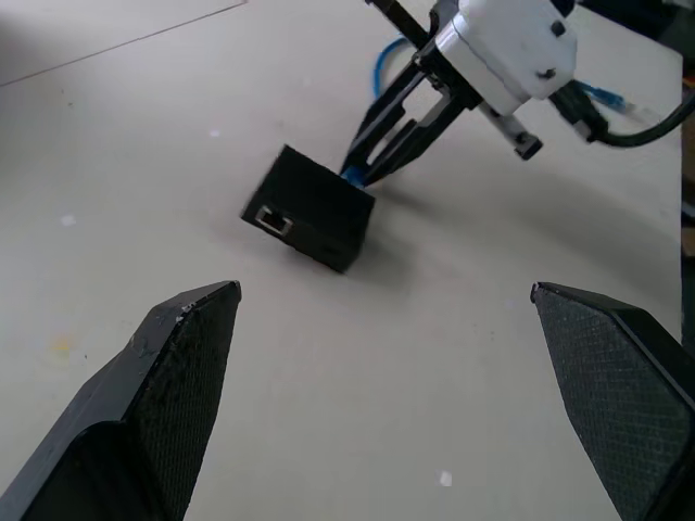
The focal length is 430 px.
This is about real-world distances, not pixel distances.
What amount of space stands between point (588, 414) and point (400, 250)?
16.7 cm

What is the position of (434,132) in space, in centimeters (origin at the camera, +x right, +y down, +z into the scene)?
(4.6, -6.8, 22.4)

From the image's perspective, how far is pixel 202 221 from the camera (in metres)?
0.22

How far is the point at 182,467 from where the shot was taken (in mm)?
73

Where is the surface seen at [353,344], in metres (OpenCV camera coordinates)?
(0.003, 0.039, 0.201)

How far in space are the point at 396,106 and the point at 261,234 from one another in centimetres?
9.9

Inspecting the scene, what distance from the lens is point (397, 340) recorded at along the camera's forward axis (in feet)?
0.68

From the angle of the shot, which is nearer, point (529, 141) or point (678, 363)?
point (678, 363)

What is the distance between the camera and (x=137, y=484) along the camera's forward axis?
0.204ft

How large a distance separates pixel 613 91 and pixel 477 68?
30.4 centimetres

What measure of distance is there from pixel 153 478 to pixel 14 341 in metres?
0.14

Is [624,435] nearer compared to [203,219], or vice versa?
[624,435]

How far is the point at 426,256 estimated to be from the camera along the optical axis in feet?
0.80

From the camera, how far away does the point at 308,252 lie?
0.21m

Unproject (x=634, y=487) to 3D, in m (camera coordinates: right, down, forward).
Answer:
(0.044, 0.035, 0.065)

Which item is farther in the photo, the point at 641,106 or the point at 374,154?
the point at 641,106

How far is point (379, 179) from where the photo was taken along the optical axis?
0.815ft

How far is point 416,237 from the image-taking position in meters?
0.25

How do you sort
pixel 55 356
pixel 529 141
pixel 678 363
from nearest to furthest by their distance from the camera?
pixel 678 363
pixel 55 356
pixel 529 141

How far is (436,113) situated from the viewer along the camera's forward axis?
0.22 m

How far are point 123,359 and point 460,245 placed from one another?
21.6cm

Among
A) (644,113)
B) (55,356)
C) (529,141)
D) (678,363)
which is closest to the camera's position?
(678,363)

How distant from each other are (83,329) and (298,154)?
126mm
